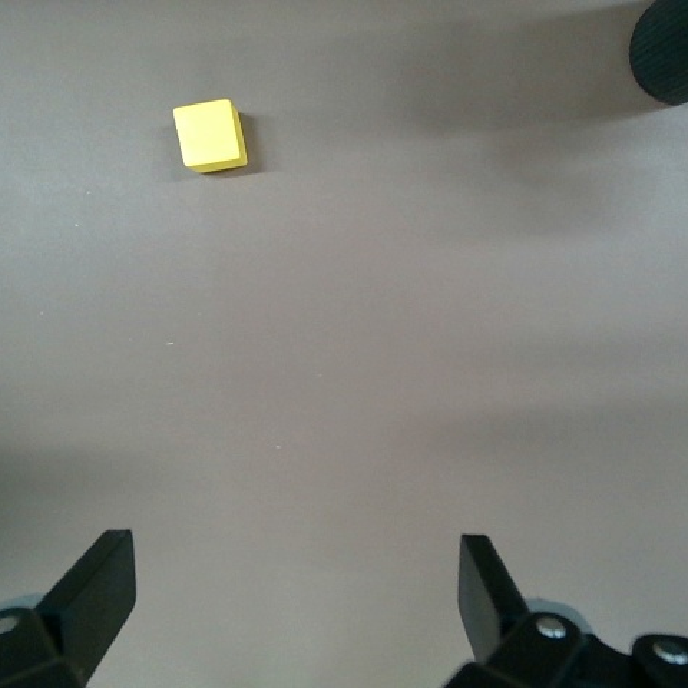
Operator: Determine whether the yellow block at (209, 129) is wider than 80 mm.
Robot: no
